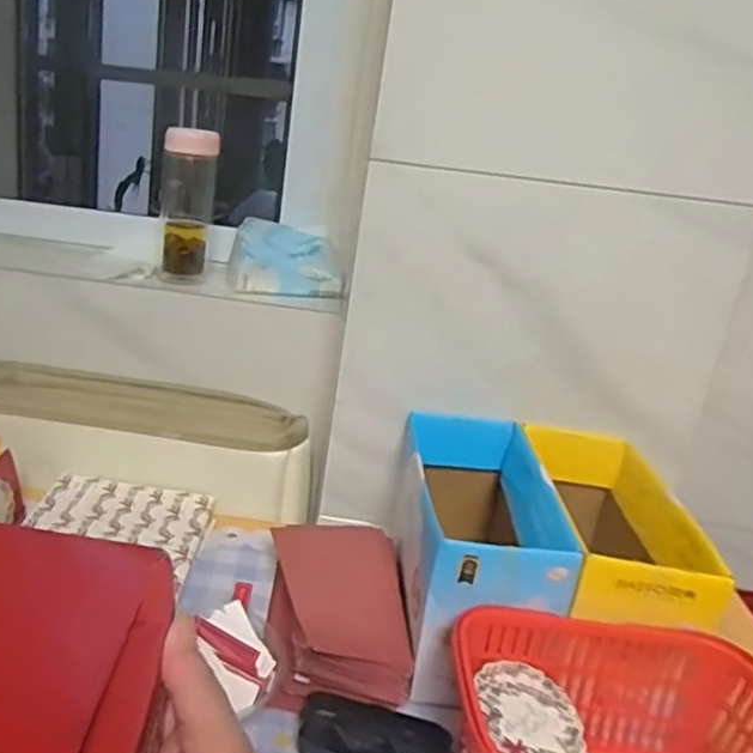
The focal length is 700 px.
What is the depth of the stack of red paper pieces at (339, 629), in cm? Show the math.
Opposite edges: (298, 525), (298, 712)
Physical span ≈ 17.1 cm
Span in the image = 712 - 525 = 187 px
Distance from the camera = focal length · physical span / span in the image = 700 · 17.1 / 187 = 64.0 cm
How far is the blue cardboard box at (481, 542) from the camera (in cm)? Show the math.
Opposite edges: (421, 413), (453, 708)
Physical span ≈ 27.9 cm
Span in the image = √((453 - 421)² + (708 - 413)²) = 297 px
Distance from the camera = focal length · physical span / span in the image = 700 · 27.9 / 297 = 65.8 cm
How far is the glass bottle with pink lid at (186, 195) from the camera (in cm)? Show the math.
Opposite edges: (193, 127), (179, 281)
Physical span ≈ 18.9 cm
Span in the image = √((193 - 179)² + (281 - 127)²) = 155 px
Distance from the camera = focal length · physical span / span in the image = 700 · 18.9 / 155 = 85.4 cm
